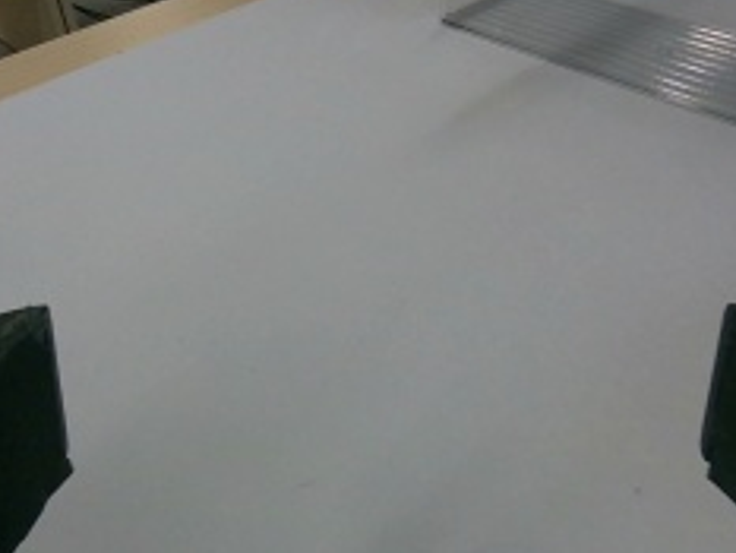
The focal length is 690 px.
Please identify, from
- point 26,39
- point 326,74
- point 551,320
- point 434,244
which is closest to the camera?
point 551,320

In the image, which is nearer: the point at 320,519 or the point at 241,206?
the point at 320,519

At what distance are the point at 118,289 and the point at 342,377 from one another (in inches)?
3.83

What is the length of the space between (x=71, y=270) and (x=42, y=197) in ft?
0.180

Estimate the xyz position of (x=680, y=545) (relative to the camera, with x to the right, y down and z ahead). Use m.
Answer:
(0.086, 0.074, 0.193)

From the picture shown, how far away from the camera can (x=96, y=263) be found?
0.887ft

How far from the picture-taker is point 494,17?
1.380 ft

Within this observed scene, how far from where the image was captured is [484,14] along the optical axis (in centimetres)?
42.3

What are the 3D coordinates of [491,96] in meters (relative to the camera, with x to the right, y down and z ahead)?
(0.065, -0.096, 0.371)

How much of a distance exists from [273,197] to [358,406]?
0.118m

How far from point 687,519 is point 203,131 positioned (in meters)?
0.266

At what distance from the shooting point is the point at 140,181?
31.1 centimetres

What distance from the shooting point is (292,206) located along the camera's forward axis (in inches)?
11.77

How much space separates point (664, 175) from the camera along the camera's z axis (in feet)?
1.051

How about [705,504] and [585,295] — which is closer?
[705,504]

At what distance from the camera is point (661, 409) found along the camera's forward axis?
22.7 centimetres

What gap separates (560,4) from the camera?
1.358ft

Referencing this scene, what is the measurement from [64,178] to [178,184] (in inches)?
2.17

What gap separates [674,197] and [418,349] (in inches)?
5.78

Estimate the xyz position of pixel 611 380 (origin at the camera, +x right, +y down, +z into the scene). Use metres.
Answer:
(0.081, 0.035, 0.235)

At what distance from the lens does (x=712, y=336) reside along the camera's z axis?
0.250 metres

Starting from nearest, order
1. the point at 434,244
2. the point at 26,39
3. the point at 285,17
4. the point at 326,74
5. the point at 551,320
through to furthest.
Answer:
the point at 551,320 → the point at 434,244 → the point at 326,74 → the point at 285,17 → the point at 26,39
